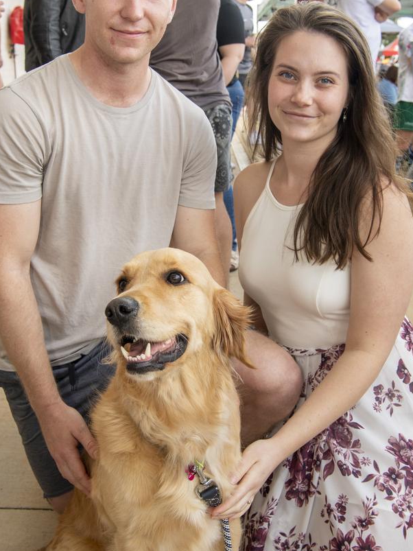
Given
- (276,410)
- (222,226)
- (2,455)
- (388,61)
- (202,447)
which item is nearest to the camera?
(202,447)

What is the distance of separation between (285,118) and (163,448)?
1.04 meters

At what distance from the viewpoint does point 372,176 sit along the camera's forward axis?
1.74 meters

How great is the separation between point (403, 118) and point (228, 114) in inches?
156

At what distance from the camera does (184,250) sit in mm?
2143

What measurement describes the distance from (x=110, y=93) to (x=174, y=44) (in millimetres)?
1387

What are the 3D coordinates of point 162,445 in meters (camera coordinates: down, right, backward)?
(0.45, -0.12, -1.57)

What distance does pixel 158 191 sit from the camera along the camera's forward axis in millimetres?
1962

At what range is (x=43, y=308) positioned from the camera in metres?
1.93

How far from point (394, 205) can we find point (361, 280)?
249 millimetres

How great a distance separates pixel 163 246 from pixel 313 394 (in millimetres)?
734

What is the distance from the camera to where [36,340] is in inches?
68.6

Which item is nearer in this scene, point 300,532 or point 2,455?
point 300,532

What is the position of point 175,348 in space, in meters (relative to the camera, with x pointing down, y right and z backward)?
(0.19, -0.08, -1.49)

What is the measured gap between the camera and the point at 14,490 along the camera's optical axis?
230 cm

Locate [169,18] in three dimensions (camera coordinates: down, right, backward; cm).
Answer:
(-82, -12, -182)

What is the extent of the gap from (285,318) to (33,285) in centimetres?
84

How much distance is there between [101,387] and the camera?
2071 millimetres

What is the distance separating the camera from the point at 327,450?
180 centimetres

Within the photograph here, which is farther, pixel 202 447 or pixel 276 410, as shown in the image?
pixel 276 410

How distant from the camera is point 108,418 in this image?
62.8 inches

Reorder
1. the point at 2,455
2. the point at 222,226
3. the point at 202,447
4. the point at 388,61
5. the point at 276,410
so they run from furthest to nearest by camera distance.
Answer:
the point at 388,61 → the point at 222,226 → the point at 2,455 → the point at 276,410 → the point at 202,447

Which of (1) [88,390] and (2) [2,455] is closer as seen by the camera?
(1) [88,390]
